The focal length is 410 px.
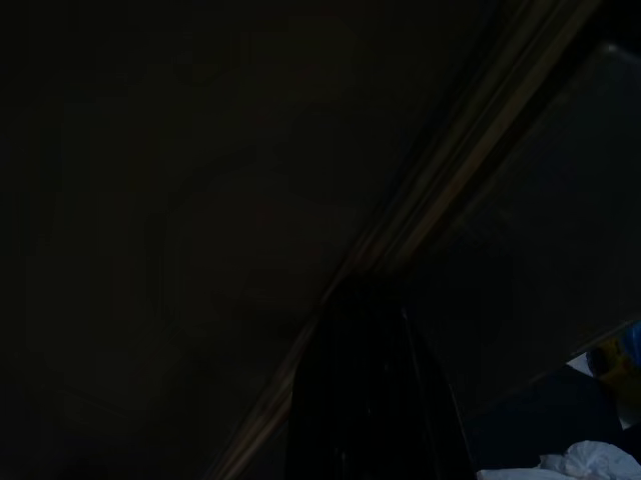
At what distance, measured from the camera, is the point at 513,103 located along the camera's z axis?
67 mm

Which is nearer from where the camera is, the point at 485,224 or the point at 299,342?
the point at 485,224

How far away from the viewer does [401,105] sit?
70 mm

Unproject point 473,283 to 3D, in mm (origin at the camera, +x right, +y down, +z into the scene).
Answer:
(34, 10, 92)

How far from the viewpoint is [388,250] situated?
3.54 inches

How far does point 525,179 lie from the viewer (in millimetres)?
75

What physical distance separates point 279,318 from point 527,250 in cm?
6.3

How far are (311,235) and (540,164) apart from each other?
47 mm

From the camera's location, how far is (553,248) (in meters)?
0.082

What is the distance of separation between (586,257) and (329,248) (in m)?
0.053

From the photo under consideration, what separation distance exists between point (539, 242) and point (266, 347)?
7.6cm

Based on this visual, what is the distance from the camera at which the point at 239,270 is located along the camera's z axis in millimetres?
101

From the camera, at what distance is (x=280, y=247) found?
9.5 centimetres

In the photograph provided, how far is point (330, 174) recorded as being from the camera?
0.265 ft

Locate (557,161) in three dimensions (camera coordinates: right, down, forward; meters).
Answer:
(0.041, -0.014, 0.071)

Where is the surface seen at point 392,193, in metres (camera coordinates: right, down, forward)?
(0.013, -0.009, 0.081)

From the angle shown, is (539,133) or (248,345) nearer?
(539,133)

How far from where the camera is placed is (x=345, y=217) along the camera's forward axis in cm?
8.7
